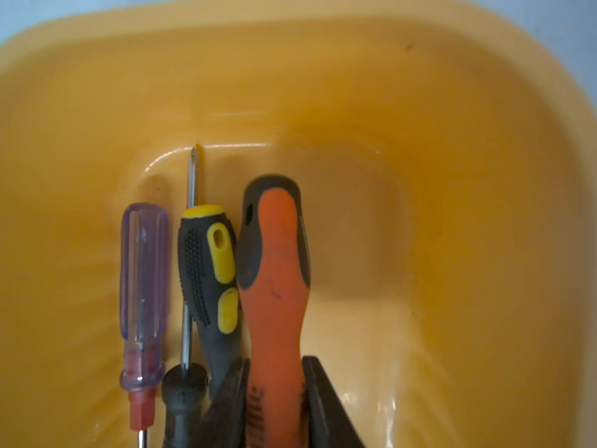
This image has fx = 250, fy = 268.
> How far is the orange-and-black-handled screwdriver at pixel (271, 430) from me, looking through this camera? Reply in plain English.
The distance between the lens and the orange-and-black-handled screwdriver at pixel (271, 430) is 68 millimeters.
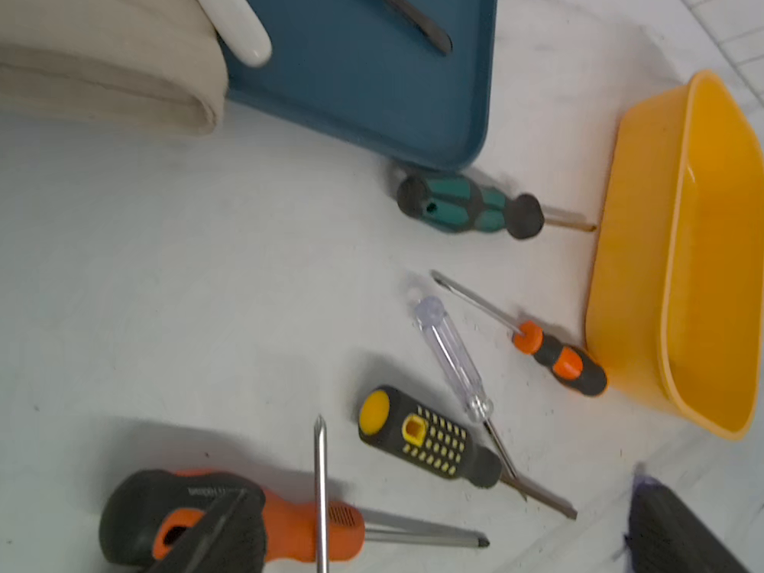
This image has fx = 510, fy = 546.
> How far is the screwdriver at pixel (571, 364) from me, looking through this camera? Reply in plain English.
The distance between the lens and the screwdriver at pixel (571, 364) is 328 millimeters.
